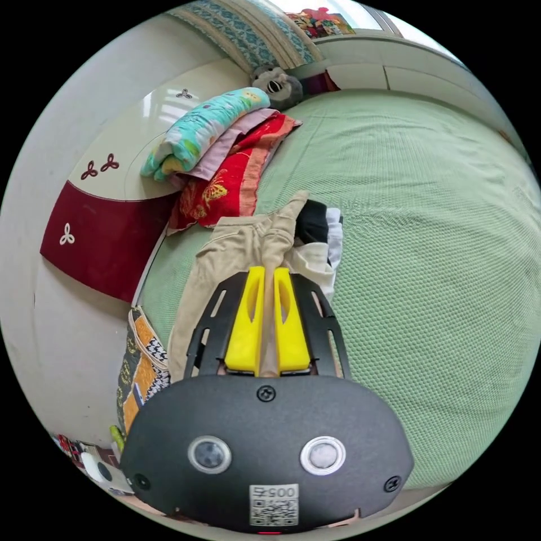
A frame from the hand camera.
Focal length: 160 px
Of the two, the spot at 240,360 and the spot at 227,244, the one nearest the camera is the spot at 240,360.
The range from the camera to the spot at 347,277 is 22cm.
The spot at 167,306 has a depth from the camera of 43cm.
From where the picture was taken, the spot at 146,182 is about 44cm away.
